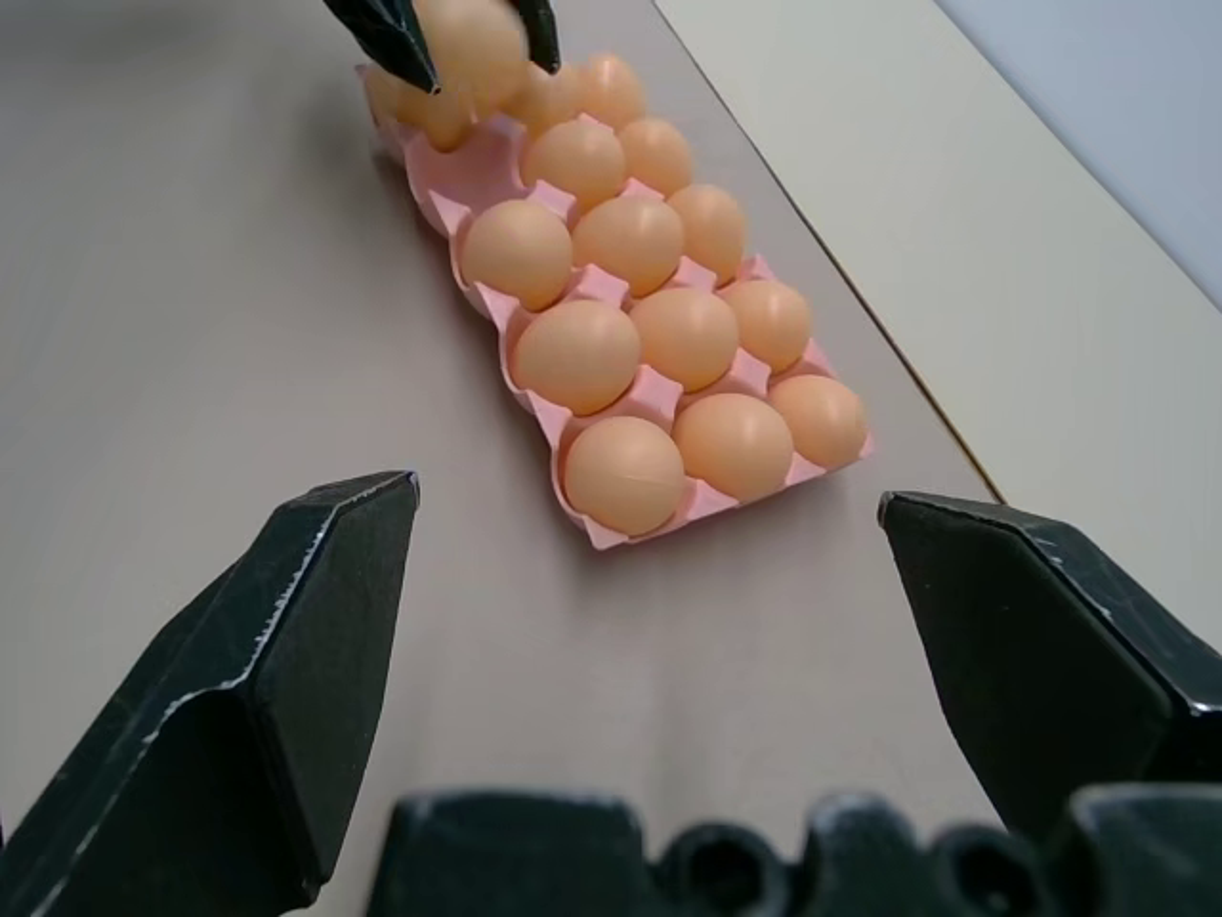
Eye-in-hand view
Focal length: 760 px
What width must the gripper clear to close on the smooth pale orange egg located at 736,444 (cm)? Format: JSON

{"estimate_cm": 4.1}

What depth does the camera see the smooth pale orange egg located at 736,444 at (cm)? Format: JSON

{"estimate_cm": 25.5}

